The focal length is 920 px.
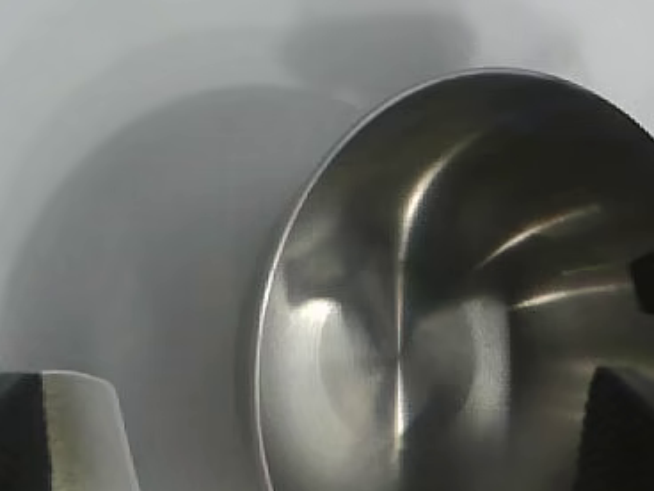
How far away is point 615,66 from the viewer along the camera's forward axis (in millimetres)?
478

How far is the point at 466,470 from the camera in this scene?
1.227ft

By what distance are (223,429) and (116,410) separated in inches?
1.93

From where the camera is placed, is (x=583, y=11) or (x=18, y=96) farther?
(x=583, y=11)

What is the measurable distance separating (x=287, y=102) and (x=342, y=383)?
0.122m

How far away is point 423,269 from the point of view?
15.01 inches

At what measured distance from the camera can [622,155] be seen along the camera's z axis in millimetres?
339

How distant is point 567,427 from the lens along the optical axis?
14.56 inches

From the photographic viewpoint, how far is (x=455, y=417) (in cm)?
38.3

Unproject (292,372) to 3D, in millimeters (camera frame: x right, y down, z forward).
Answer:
(-14, 50, 364)

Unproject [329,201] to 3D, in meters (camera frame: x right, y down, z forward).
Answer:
(0.001, -0.017, 0.362)

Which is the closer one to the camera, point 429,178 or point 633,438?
point 633,438

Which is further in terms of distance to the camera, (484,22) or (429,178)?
(484,22)

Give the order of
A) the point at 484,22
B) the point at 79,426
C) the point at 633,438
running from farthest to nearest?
the point at 484,22 > the point at 79,426 > the point at 633,438

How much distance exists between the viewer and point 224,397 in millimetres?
371

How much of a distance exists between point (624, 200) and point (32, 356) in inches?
9.00

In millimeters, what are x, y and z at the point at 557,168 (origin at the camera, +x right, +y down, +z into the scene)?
(88, -30, 353)

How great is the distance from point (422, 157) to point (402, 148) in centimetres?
1.1

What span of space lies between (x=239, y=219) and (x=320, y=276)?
0.139 ft

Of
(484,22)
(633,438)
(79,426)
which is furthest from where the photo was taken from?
(484,22)

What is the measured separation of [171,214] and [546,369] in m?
0.165

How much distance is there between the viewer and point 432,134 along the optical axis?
13.51 inches

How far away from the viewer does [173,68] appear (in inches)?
14.72
